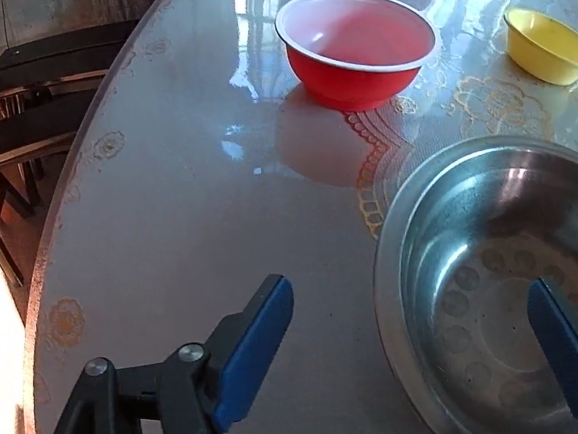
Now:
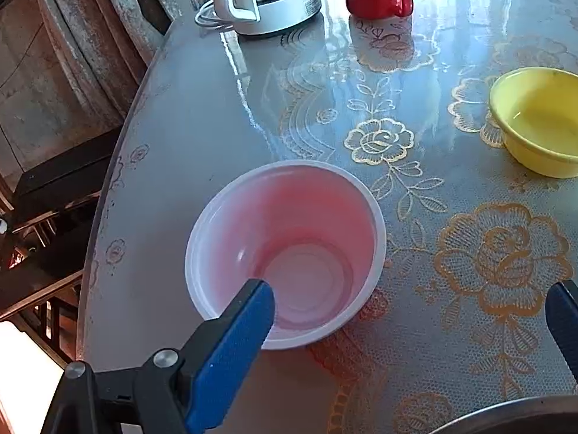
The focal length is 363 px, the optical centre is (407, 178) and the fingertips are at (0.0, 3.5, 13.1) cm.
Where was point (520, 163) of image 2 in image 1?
[518, 64]
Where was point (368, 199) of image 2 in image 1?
[426, 21]
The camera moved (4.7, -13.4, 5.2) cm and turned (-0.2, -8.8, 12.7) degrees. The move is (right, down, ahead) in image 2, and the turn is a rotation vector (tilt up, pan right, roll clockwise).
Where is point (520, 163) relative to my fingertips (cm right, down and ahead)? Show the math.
Same point in image 1: (518, 64)
Lens distortion: too large to triangulate
Depth by eye ≈ 27.6 cm
Right of the camera ≈ 8.9 cm
Down from the camera ≈ -1.2 cm
From the fingertips = (right, down, depth) − fingertips = (8.9, -1.2, 27.6) − (0.0, 3.5, 13.1) = (8.9, -4.7, 14.5) cm
Would closing now pinch that exact spot? no
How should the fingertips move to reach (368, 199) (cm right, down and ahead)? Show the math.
Same point in image 1: (426, 21)
Lens distortion: too large to triangulate
Depth by eye ≈ 19.6 cm
Right of the camera = (x − centre x) × depth / focal length = (368 − 407) × 19.6 / 363 = -2.1 cm
Down from the camera = (y − centre y) × depth / focal length = (199 − 178) × 19.6 / 363 = 1.1 cm
From the fingertips = (right, down, depth) − fingertips = (-2.1, 1.1, 19.6) − (0.0, 3.5, 13.1) = (-2.1, -2.4, 6.5) cm
Would closing now pinch that exact spot? no
